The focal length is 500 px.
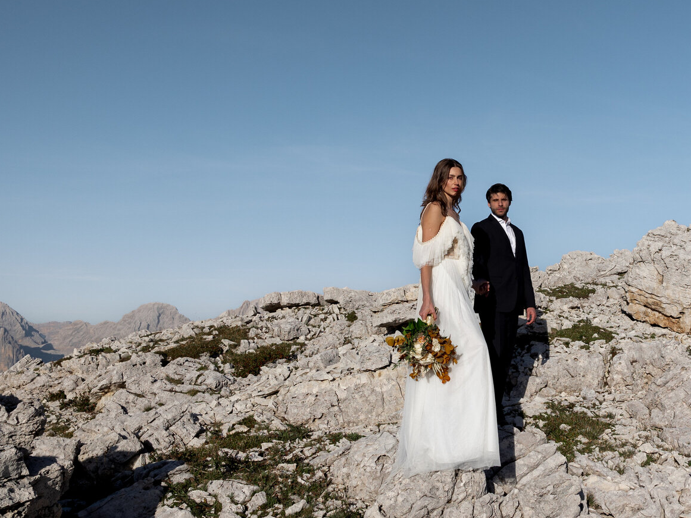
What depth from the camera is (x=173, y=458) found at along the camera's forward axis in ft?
37.9

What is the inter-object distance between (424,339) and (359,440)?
3973mm

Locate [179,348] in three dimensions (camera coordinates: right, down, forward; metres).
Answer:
(-6.91, 3.77, 21.01)

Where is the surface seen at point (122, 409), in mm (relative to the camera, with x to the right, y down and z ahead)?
(-6644, 4509, 15056)

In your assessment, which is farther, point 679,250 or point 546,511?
point 679,250

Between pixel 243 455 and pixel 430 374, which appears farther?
pixel 243 455

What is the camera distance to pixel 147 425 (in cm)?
1283

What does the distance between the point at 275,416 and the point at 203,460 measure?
256 centimetres

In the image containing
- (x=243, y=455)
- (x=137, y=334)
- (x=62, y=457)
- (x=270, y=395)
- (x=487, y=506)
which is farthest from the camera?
(x=137, y=334)

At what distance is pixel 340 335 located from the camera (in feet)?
66.1

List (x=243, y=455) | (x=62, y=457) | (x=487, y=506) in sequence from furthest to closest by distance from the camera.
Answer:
1. (x=243, y=455)
2. (x=62, y=457)
3. (x=487, y=506)

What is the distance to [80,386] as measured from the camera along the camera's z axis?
757 inches

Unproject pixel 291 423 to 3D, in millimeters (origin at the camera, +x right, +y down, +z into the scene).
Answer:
(-1379, 4292, 12937)

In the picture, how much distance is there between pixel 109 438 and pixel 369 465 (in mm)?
6207

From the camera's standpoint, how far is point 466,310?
25.0 feet

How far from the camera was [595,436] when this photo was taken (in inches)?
397

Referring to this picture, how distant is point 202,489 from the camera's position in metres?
9.67

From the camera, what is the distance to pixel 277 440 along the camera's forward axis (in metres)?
12.0

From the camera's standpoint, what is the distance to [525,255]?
10.0 metres

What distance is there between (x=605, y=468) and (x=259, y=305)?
1979cm

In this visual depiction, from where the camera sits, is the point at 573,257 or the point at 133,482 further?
the point at 573,257

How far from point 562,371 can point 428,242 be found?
24.6 ft

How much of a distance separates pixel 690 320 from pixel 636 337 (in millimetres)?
2401
